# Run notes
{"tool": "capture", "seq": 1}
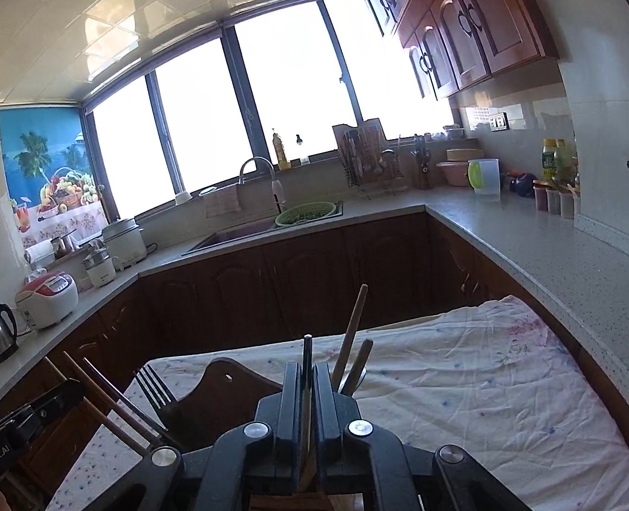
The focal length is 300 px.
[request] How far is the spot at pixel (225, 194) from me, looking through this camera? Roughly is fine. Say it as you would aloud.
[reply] One hundred seventy-four centimetres.
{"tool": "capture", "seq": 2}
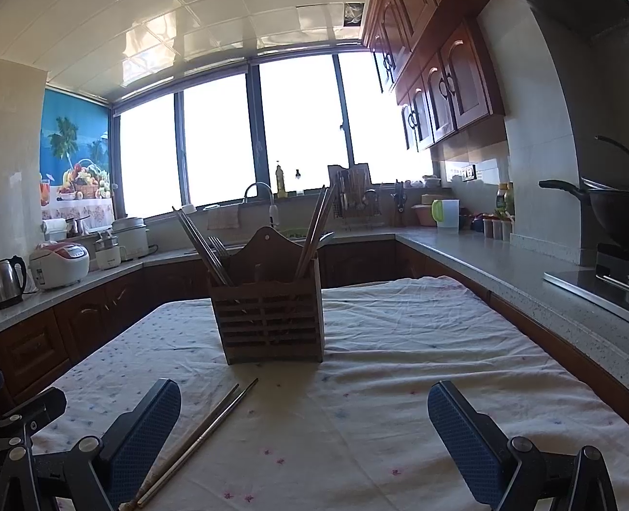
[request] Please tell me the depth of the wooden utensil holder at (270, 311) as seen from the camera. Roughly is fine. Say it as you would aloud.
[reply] Thirty-eight centimetres.
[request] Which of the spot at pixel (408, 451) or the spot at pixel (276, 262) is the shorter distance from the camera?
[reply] The spot at pixel (408, 451).
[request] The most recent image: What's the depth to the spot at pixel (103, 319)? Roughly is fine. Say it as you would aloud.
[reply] One hundred fourteen centimetres.
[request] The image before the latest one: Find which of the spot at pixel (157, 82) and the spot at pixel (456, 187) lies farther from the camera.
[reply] The spot at pixel (157, 82).
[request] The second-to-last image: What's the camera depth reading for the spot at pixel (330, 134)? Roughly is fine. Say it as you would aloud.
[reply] One hundred seventy-seven centimetres.
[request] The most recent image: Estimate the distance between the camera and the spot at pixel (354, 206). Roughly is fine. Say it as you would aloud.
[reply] One hundred seventy-eight centimetres.
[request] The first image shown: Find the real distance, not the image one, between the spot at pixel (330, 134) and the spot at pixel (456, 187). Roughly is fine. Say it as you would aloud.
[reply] Eighty-three centimetres.
